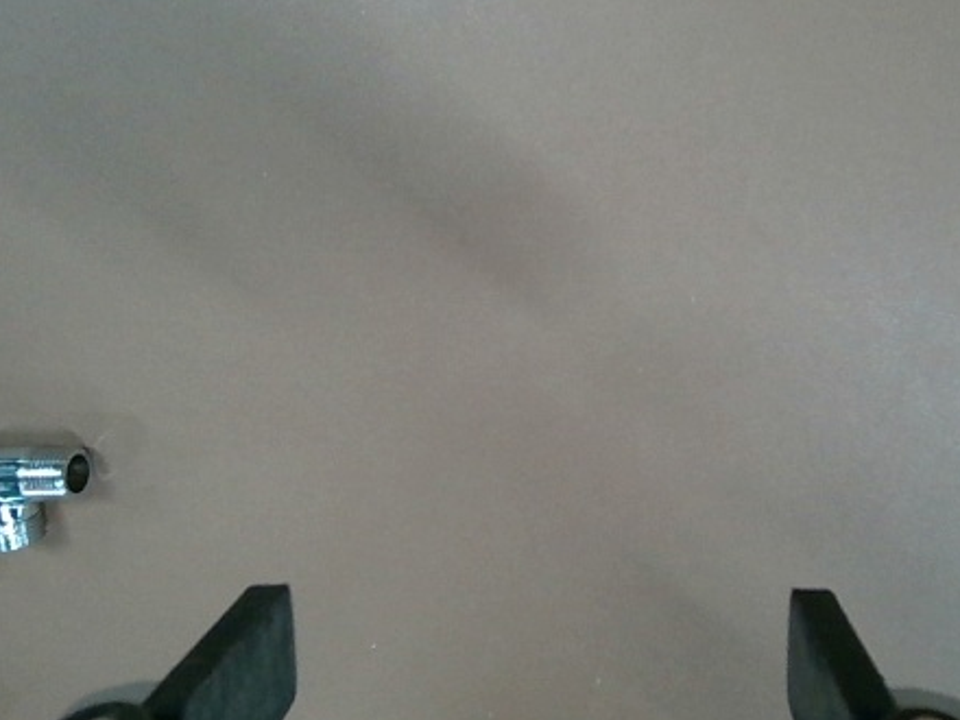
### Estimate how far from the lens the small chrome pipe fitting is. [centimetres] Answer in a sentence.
The camera is separated from the small chrome pipe fitting by 29.7 cm.

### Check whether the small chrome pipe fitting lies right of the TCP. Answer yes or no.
No

